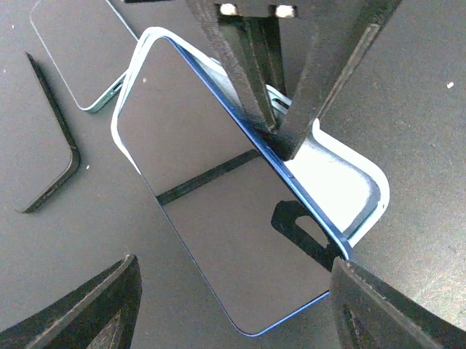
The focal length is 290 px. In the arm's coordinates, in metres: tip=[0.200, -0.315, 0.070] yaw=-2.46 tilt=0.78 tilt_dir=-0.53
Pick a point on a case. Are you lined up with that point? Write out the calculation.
Case: pixel (342, 182)
Where the gripper would land if lowered vertically: (258, 271)
Error right in the picture ≈ 0.037 m
Error up in the picture ≈ 0.037 m
Picture right, in the arm's axes = (cos(yaw), sin(yaw)) = (cos(-2.46), sin(-2.46)) = (-0.777, -0.630)
Picture up, in the arm's axes = (-sin(yaw), cos(yaw)) = (0.630, -0.777)
Move = error right · picture right + error up · picture up = 0.037 · (-0.777, -0.630) + 0.037 · (0.630, -0.777) = (-0.005, -0.052) m
Goal = tip + move = (0.200, -0.315) + (-0.005, -0.052) = (0.195, -0.367) m
Distance to move = √((-0.005)² + (-0.052)²) = 0.052 m
Lined up (within 0.02 m)? 0.052 ≥ 0.02, so no
